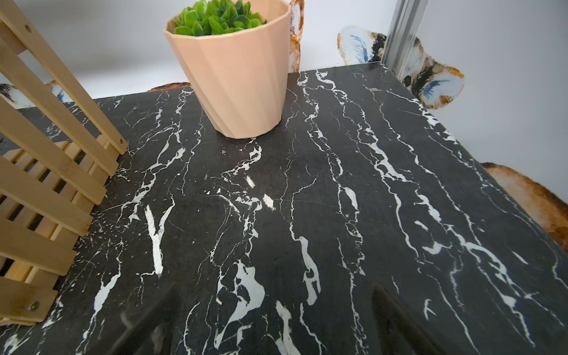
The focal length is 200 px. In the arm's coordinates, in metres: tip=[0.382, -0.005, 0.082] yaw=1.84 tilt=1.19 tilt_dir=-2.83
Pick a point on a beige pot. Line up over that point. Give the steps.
Beige pot: pixel (235, 65)
Where the gripper would land: (284, 319)
Gap right in the image ≈ -0.039 m
Gap up in the image ≈ 0.178 m
Image right, in the arm's axes = (cos(yaw), sin(yaw)) = (cos(1.84), sin(1.84)) = (-0.266, 0.964)
Image up, in the arm's axes = (-sin(yaw), cos(yaw)) = (-0.964, -0.266)
Move = gap right · image right + gap up · image up = -0.039 · (-0.266, 0.964) + 0.178 · (-0.964, -0.266) = (-0.161, -0.085) m
Target = tip + move = (0.382, -0.005) + (-0.161, -0.085) = (0.221, -0.090) m
Length of the move = √((-0.161)² + (-0.085)²) = 0.182 m
Already lined up (within 0.02 m)? 0.182 ≥ 0.02, so no
